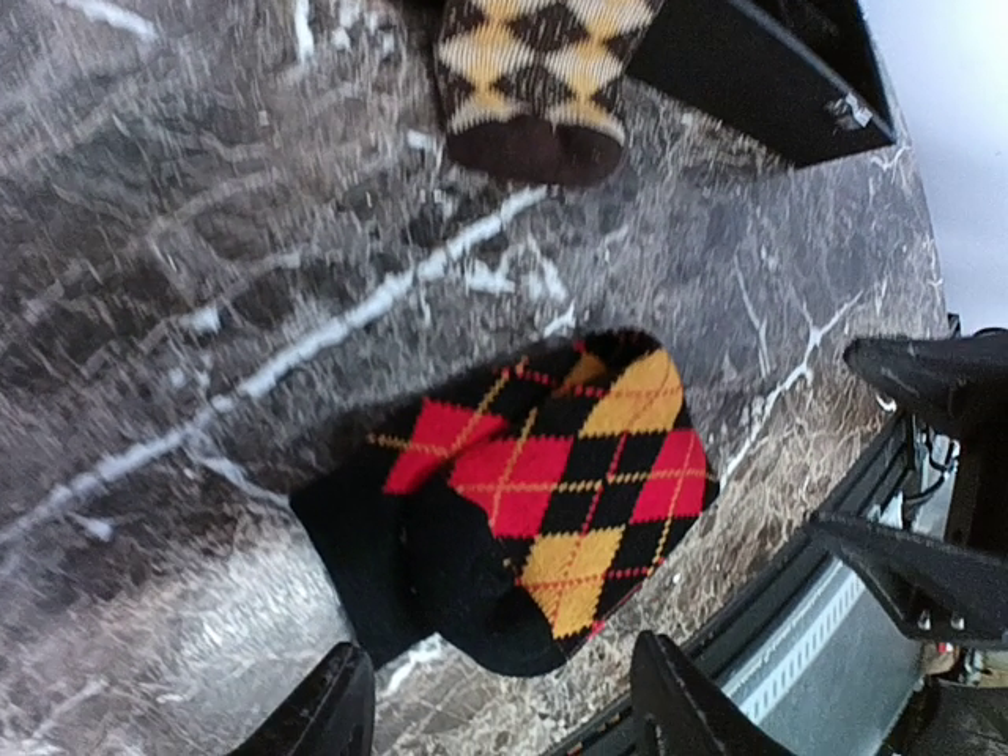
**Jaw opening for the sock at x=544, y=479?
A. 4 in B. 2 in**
A.

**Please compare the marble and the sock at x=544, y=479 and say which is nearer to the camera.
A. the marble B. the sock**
A.

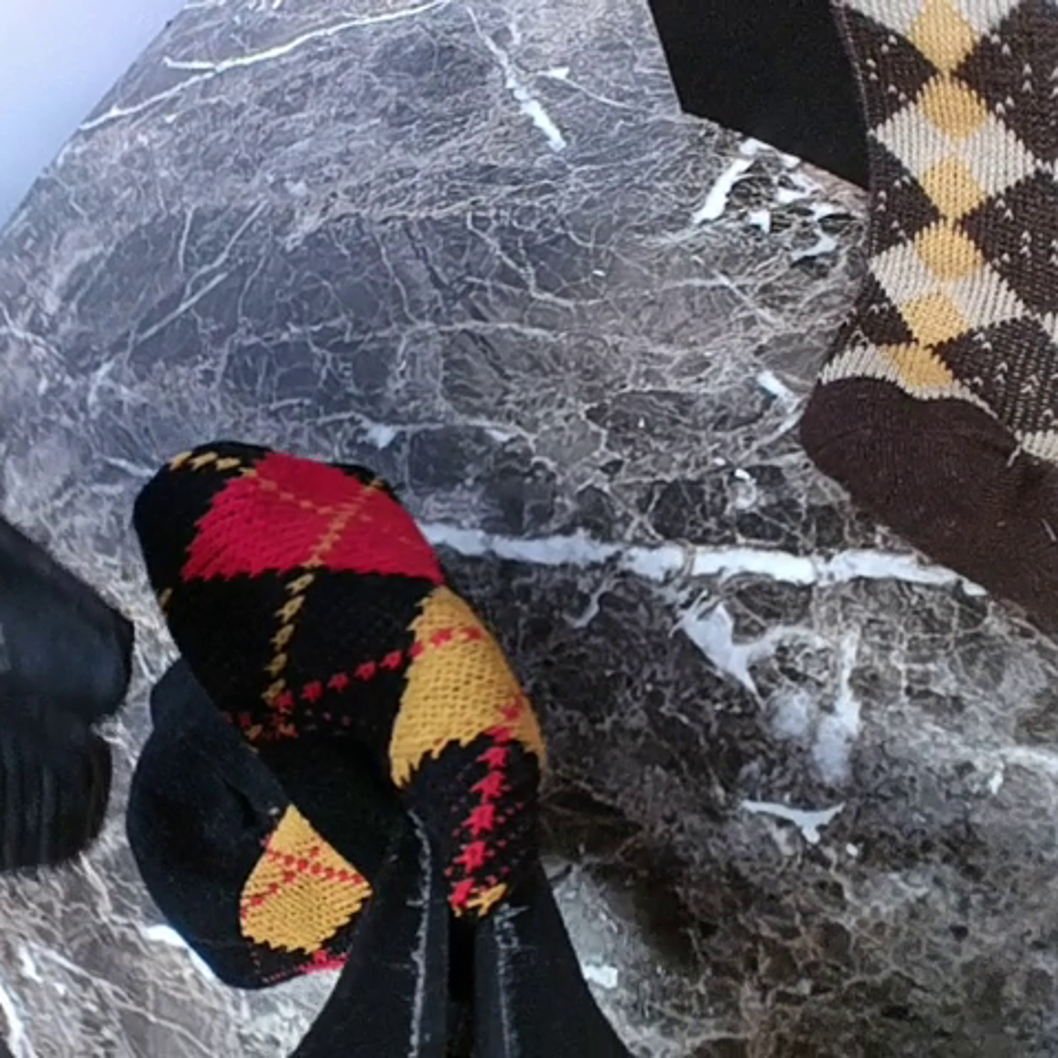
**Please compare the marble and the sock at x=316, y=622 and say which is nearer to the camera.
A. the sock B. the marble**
A.

